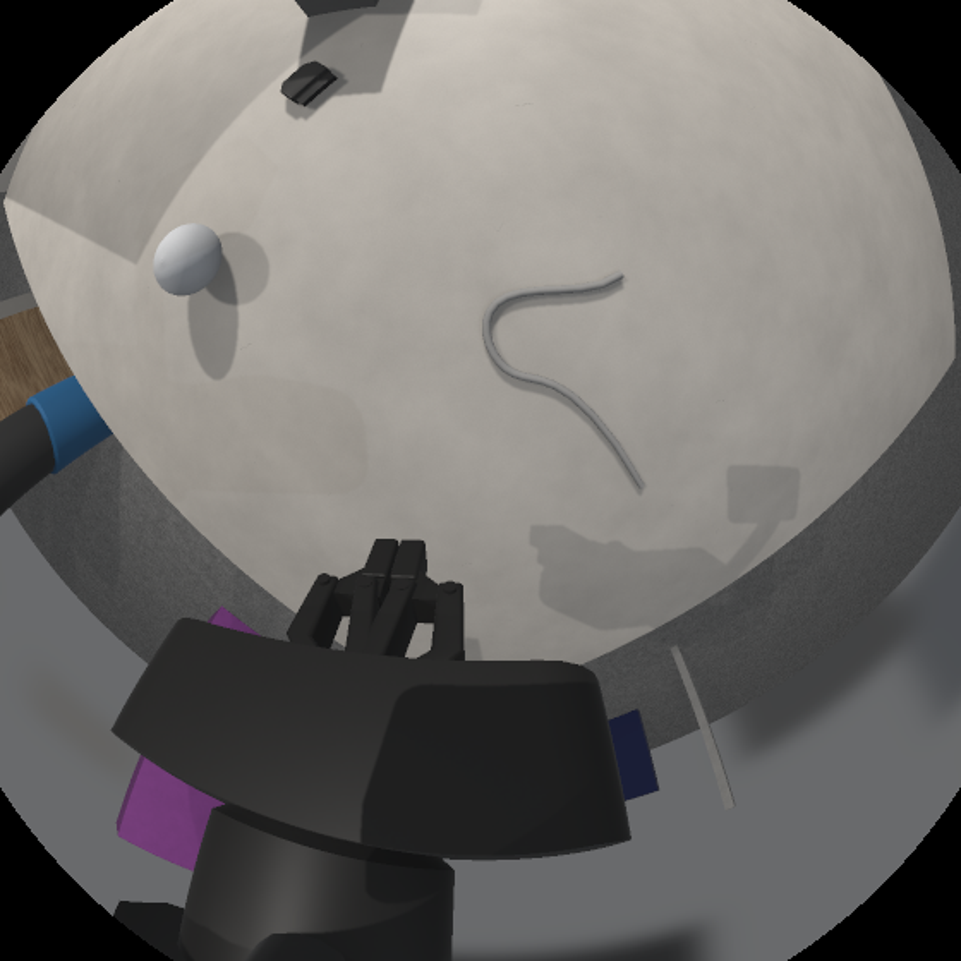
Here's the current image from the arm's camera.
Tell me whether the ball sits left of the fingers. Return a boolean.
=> True
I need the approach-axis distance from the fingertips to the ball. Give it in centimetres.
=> 3.4 cm.
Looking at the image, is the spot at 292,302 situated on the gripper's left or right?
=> Left.
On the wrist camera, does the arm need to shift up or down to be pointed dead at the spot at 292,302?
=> Up.
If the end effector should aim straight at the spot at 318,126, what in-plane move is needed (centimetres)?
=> 5.1 cm left, then 19.8 cm up.
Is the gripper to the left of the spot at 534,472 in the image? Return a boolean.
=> True
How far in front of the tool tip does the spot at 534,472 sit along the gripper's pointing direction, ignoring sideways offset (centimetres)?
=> 7.5 cm.
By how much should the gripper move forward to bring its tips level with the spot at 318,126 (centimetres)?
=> 6.6 cm.
